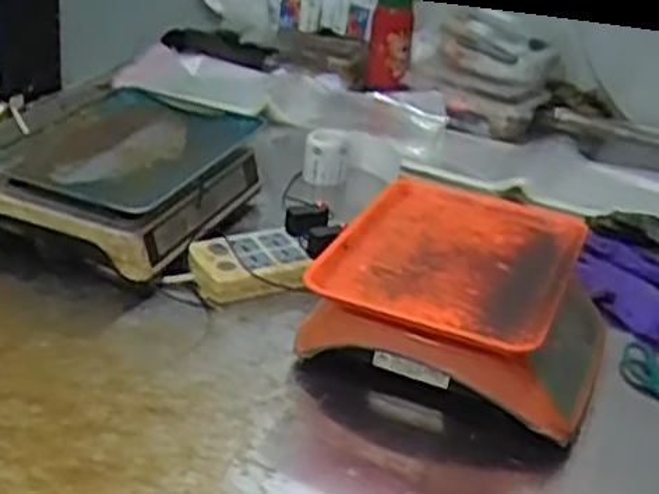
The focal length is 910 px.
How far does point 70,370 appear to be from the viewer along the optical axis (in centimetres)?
91.3

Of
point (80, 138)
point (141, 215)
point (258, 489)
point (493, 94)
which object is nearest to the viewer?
point (258, 489)

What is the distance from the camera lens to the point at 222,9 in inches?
78.98

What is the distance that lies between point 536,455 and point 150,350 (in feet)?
1.33

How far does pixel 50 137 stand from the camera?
1.15m

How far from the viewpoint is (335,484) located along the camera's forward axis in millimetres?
832

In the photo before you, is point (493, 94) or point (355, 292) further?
point (493, 94)

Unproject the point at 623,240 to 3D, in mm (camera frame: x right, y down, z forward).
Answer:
(373, -8, 1158)

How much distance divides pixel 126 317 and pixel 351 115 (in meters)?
0.85

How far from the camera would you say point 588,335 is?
3.238 ft

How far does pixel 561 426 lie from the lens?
86.5 cm

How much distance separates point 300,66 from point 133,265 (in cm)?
89.6

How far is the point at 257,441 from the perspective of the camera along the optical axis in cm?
84.5

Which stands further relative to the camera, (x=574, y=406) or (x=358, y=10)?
(x=358, y=10)

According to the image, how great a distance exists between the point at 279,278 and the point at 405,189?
180 mm

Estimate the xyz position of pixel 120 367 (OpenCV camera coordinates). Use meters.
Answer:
(-0.212, 0.123, 0.921)

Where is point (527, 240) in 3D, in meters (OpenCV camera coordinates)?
(0.221, -0.007, 1.017)

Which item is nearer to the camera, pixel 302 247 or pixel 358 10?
pixel 302 247

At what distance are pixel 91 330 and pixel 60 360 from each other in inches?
2.47

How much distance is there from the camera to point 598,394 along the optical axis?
92.9cm

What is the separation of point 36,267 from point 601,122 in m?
0.98

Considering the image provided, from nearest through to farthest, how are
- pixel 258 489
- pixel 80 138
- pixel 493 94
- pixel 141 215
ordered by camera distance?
pixel 258 489 → pixel 141 215 → pixel 80 138 → pixel 493 94

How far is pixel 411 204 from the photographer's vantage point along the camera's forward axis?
1044 mm
